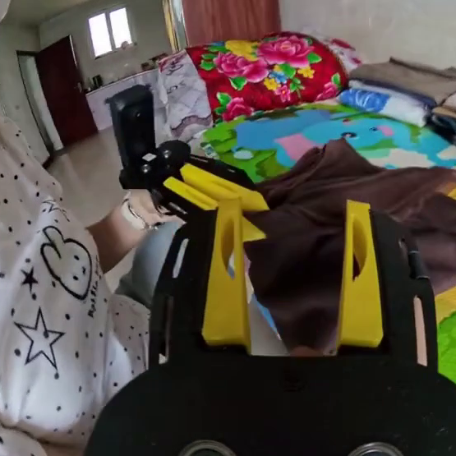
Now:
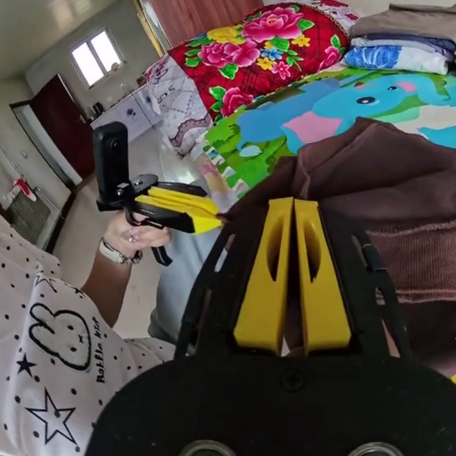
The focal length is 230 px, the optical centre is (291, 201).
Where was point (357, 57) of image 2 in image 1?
[351, 97]
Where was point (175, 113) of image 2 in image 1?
[182, 107]
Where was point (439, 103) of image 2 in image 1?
[408, 148]
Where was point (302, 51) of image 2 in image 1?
[305, 81]
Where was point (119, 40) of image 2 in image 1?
[136, 21]
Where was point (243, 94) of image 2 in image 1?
[246, 106]
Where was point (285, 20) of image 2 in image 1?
[297, 50]
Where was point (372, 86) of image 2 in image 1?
[357, 124]
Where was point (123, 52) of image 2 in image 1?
[136, 34]
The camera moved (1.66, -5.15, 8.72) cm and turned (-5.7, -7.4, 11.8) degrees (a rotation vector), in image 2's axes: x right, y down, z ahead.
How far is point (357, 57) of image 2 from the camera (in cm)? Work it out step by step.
In image 1: (351, 97)
Lens distortion: too large to triangulate
Depth ≈ 77.4 cm
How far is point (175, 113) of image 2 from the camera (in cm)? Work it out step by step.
In image 1: (182, 107)
Lens distortion: too large to triangulate
Depth ≈ 72.5 cm
